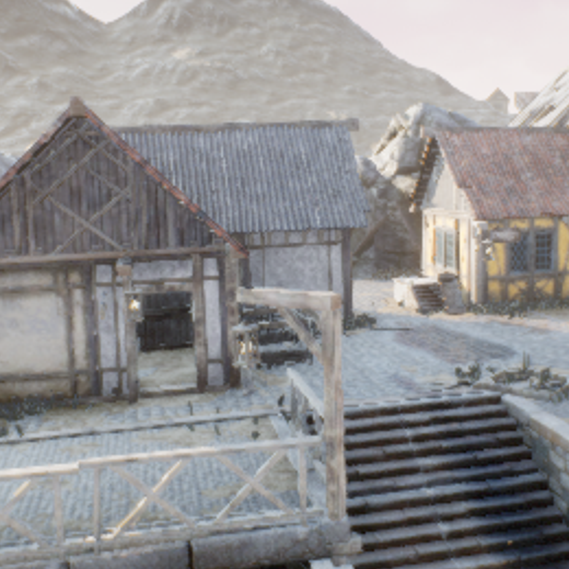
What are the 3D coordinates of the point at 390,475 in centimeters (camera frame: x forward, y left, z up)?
(1273, -190, -337)

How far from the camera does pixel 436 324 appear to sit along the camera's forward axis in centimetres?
2046

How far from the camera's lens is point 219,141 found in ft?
68.0

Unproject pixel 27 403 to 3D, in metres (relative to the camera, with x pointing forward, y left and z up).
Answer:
(14.09, 5.09, -2.32)

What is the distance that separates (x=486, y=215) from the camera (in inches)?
842

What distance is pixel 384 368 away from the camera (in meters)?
16.2

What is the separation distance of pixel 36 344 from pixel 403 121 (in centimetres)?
2194

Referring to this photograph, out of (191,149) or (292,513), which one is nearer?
(292,513)

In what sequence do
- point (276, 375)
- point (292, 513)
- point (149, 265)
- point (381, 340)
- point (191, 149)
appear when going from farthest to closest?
point (191, 149) > point (381, 340) > point (276, 375) > point (149, 265) > point (292, 513)

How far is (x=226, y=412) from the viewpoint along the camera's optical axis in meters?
13.7

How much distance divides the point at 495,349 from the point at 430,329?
8.64ft

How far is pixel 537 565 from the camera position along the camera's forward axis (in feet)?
38.8

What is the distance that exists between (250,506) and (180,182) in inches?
465

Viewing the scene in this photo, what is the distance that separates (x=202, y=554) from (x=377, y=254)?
22311mm

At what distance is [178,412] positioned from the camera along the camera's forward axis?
45.3 feet

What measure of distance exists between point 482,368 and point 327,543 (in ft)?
25.7

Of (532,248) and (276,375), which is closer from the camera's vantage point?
(276,375)

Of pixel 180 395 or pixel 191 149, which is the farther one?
pixel 191 149

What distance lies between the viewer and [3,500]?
1035 cm

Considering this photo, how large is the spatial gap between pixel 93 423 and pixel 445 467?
657 cm

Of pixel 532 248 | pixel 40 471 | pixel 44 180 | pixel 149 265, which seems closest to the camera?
pixel 40 471

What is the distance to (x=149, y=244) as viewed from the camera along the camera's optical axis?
46.0ft

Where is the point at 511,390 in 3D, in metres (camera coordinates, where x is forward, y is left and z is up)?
(13.91, -4.46, -2.05)
